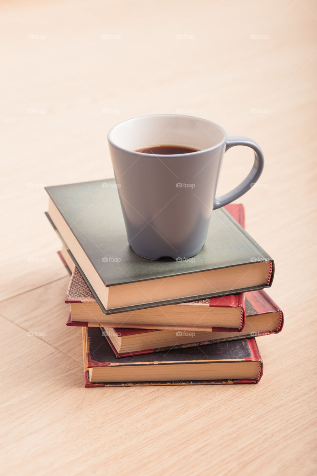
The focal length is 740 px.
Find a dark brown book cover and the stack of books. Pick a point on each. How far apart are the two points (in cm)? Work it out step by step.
Dark brown book cover: pixel (175, 356), depth: about 58.2 cm
Stack of books: pixel (162, 297), depth: about 56.9 cm
Gap across the image: about 4.9 cm
Depth gap = 58.2 - 56.9 = 1.3 cm
Distance = sqrt(gap across the image^2 + depth gap^2) = sqrt(4.9^2 + 1.3^2) = 5.1 cm
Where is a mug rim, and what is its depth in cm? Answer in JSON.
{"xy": [167, 155], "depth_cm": 53.5}
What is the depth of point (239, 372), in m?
0.585
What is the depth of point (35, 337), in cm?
62.2
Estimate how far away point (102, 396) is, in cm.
57.0
